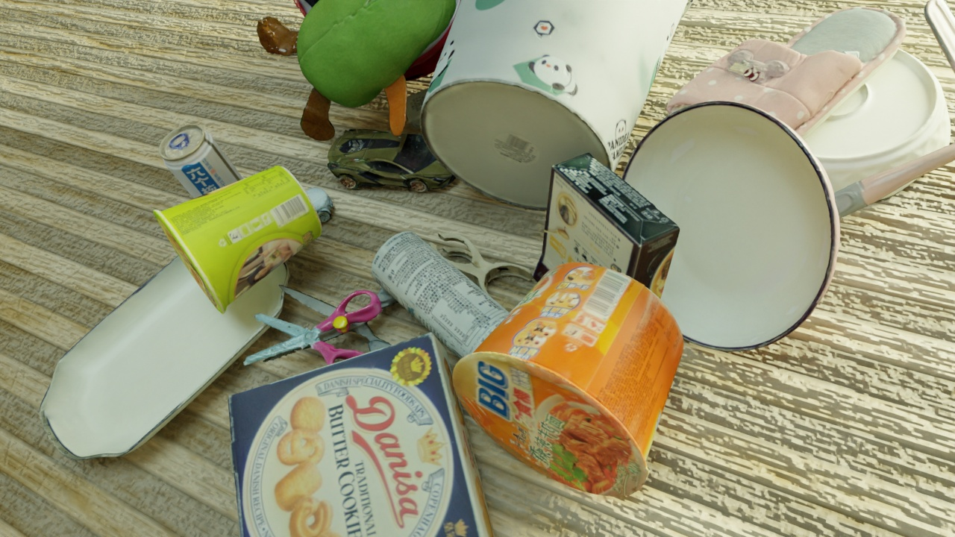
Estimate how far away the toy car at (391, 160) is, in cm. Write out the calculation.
Edges: (327, 166), (450, 171)
True size ≈ 13.6 cm
Size in pixels = √((450 - 327)² + (171 - 166)²) = 123 px
Focal length ≈ 680 px
Distance = focal length × true size / size in pixels = 680 × 13.6 / 123 = 75.2 cm
